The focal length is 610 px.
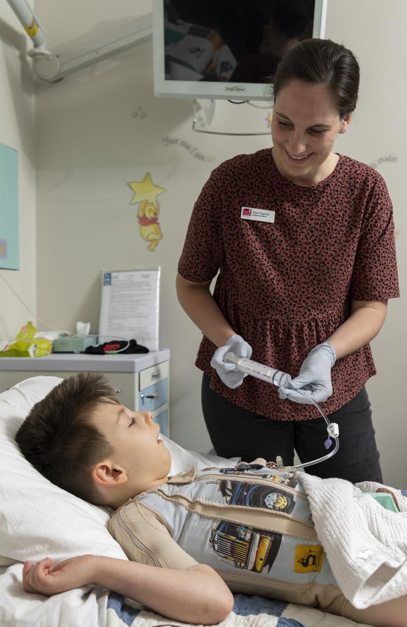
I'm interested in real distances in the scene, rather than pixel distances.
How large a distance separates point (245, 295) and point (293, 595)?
71cm

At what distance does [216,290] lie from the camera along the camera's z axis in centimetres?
165

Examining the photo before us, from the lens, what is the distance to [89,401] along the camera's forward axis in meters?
1.29

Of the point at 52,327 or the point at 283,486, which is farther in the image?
the point at 52,327

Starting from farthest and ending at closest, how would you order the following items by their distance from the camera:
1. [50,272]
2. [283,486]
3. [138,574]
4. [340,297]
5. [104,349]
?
[50,272] > [104,349] > [340,297] > [283,486] > [138,574]

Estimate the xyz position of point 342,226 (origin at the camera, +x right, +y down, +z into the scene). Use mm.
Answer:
(341, -213, 1498)

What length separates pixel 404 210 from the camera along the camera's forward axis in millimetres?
2502

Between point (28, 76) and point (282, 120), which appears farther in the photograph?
point (28, 76)

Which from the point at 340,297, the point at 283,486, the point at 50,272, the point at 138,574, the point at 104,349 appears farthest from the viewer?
the point at 50,272

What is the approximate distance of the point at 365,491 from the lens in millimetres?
1310

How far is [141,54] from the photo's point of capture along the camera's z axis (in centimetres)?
265

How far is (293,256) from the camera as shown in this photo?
1495 mm

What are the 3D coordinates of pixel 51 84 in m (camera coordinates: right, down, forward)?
(-0.68, -1.02, 2.72)

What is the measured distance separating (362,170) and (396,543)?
900 mm

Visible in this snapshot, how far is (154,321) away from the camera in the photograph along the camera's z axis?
8.64ft

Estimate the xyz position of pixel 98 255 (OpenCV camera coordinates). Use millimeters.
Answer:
(-471, -260, 2742)

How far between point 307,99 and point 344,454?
2.76 ft

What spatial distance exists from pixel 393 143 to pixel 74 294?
1517mm

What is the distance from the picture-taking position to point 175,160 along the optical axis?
2645mm

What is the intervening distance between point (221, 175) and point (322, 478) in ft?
2.64

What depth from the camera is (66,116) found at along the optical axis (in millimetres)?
2719

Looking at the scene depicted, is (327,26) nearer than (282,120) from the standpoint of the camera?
No

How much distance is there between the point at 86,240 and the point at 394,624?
2.11 meters
